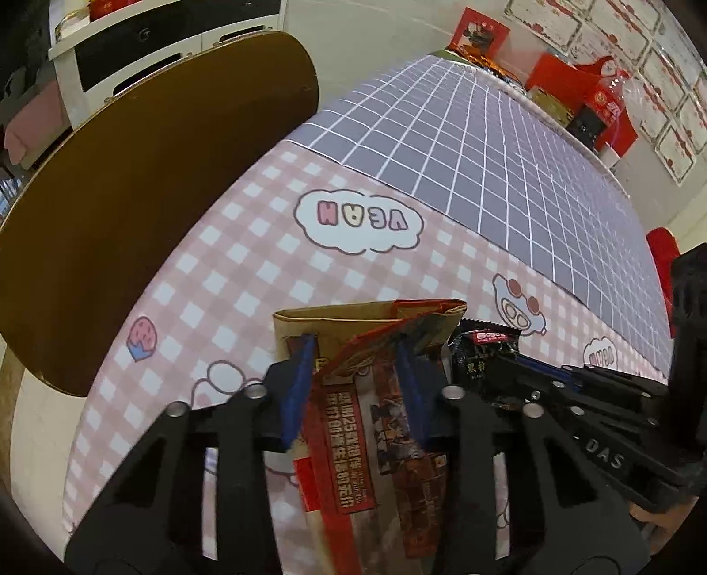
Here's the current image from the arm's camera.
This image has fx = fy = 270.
distance from the table at pixel (248, 248) to the large snack bag at pixel (367, 425) is roughly 0.13 metres
Between point (420, 51) and point (407, 129), the more distant from the lens is point (420, 51).
Point (304, 438) has a depth from the camera of 0.11 metres.
Relative to the large snack bag at pixel (367, 425), the table at pixel (248, 248) is further back by 0.04 metres.
The estimated depth of point (497, 211) from the camera is 0.25 metres.
Checking point (211, 177) against point (360, 469), the one with less depth is point (360, 469).
